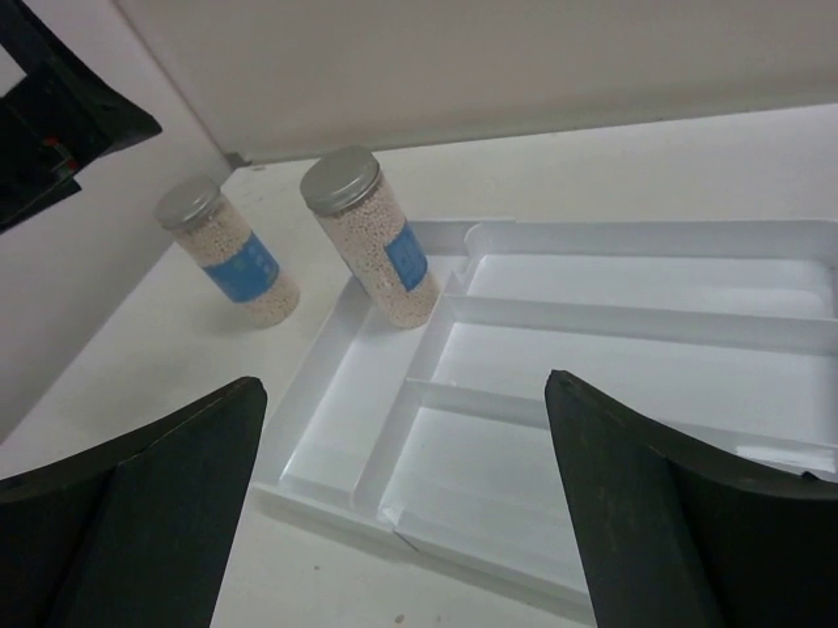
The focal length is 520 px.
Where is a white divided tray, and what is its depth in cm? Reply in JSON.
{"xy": [406, 438], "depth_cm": 37.8}
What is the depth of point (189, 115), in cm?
82.3
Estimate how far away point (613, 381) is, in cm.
35.0
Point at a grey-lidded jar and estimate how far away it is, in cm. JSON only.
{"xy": [345, 189], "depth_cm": 34.6}
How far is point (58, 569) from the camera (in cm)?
6.5
